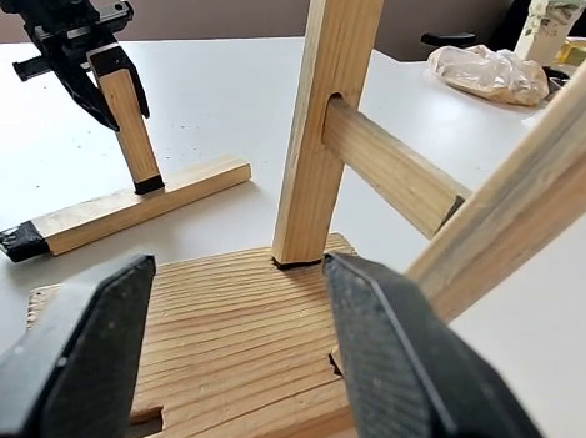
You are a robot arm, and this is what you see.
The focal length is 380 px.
Looking at this photo, is the surface at column 198, row 423 or the surface at column 93, row 399 farther from where the picture was taken? Reply in plain English.

The surface at column 198, row 423 is further.

What's the distance from my viewpoint to the surface at column 500, row 230? Reply in plain English.

Roughly 5.1 inches from the viewpoint.

Quick one: depth of the surface at column 199, row 195? Reply in plain English.

Roughly 14.2 inches from the viewpoint.

